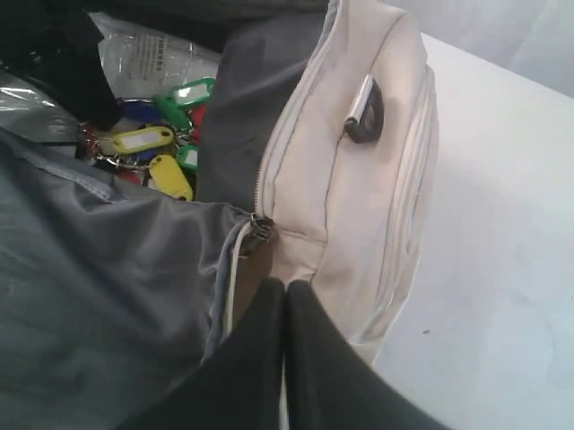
Where along the depth axis is the spot at pixel (31, 123), counting from the camera? Say it as you would aloud.

Forty centimetres.

Along the viewing direction, how far away is the spot at pixel (220, 394)? Say it as you would aloud.

Seven centimetres.

dist the spot at pixel (220, 394) to the spot at pixel (491, 154)? Say it as you would aloud.

Fifty-four centimetres.

Tell me the depth offset from the spot at pixel (455, 290) to the spot at pixel (491, 154). Say it as you would aloud.

Eleven centimetres.

how far the spot at pixel (455, 290) from the spot at pixel (31, 123)
Say it as you would aloud.

Forty-two centimetres.

What's the straight distance from the spot at pixel (451, 391) over to the spot at pixel (468, 167)? Say it as you would aloud.

Twenty-six centimetres.

